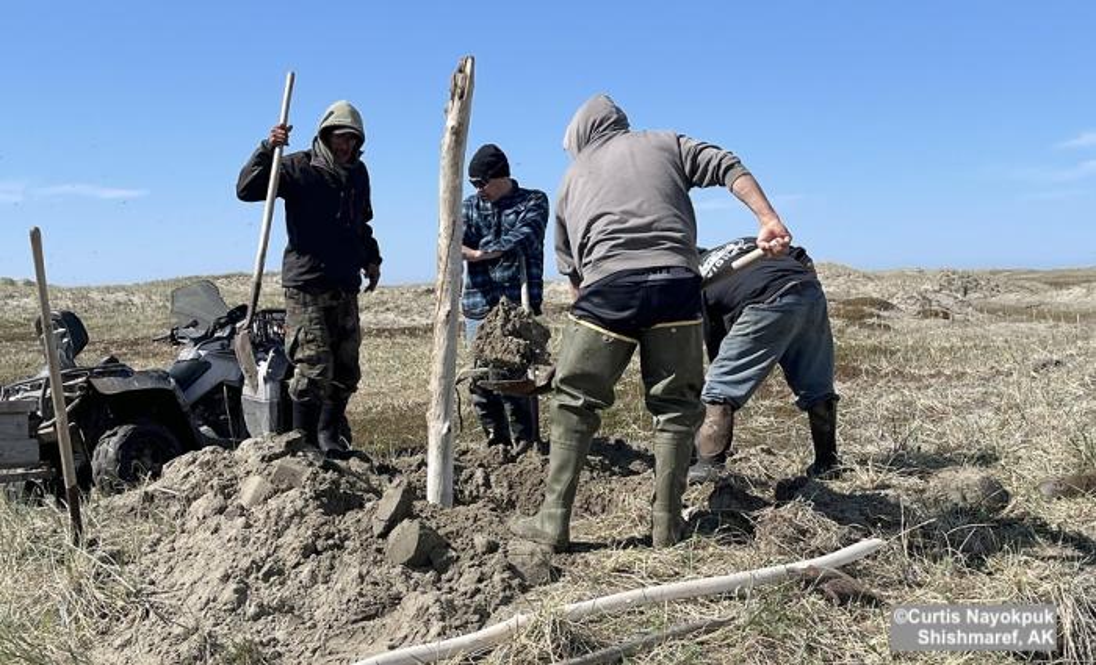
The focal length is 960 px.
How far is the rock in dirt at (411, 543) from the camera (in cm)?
398.0
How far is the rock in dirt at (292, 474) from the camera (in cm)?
453.9
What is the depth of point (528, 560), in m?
4.027
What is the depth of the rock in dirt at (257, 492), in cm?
452.1
